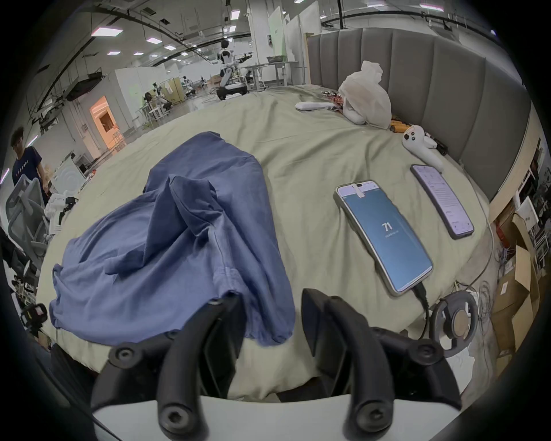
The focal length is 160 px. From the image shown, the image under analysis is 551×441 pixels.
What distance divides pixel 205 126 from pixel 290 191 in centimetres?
45.3

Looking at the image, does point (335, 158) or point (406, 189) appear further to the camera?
point (335, 158)

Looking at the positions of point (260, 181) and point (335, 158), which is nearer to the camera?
point (260, 181)

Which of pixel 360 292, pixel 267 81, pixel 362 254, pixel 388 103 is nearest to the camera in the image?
pixel 360 292

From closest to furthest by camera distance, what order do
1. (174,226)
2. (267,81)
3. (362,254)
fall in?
(362,254) < (174,226) < (267,81)

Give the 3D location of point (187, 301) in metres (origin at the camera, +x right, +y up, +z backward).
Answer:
(-0.098, -0.089, -0.149)

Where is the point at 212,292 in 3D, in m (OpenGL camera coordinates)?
(-0.066, -0.074, -0.152)

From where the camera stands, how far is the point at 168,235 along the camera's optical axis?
0.602 feet

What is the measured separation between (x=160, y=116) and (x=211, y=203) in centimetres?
593.4

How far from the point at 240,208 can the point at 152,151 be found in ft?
1.704

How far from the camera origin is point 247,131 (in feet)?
1.205

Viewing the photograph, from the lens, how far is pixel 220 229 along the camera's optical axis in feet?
0.570

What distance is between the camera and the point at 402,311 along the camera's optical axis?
0.365 ft

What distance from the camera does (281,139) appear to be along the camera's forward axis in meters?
0.318

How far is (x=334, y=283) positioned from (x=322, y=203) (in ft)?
0.338

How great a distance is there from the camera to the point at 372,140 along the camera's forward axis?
294 millimetres

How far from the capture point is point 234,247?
0.164 metres

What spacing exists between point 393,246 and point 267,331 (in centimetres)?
15.5

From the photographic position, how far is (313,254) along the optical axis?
0.163 metres

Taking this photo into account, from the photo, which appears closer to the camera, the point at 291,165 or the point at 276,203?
the point at 276,203

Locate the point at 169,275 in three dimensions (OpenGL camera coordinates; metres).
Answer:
(-0.131, -0.068, -0.166)

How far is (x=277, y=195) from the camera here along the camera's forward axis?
0.219 metres

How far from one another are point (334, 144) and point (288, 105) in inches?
12.72
